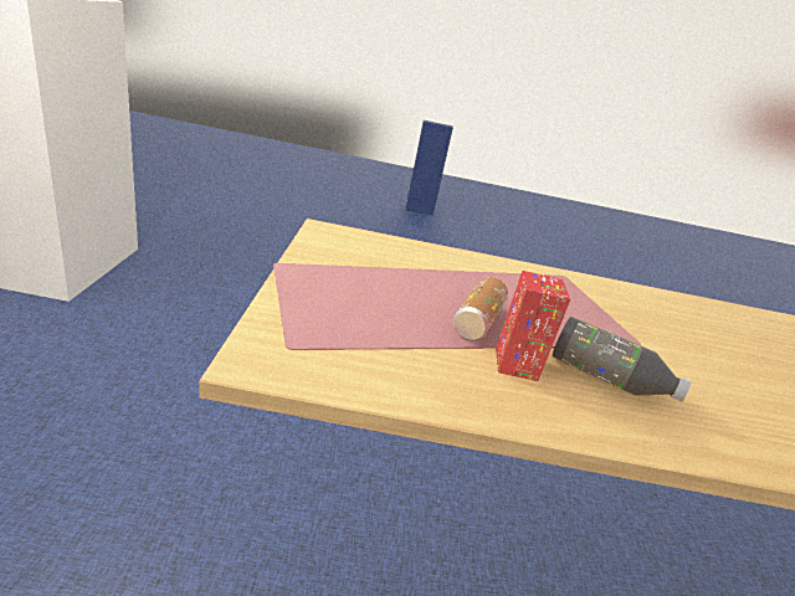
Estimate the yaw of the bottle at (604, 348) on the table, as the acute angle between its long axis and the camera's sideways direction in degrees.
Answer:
33
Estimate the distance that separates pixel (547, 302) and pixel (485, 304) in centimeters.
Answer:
12.1
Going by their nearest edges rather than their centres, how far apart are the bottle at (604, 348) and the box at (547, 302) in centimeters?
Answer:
1.9
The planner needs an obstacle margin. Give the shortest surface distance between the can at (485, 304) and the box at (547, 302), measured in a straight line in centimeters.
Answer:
1.7
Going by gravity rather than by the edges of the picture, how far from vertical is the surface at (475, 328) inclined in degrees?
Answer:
0
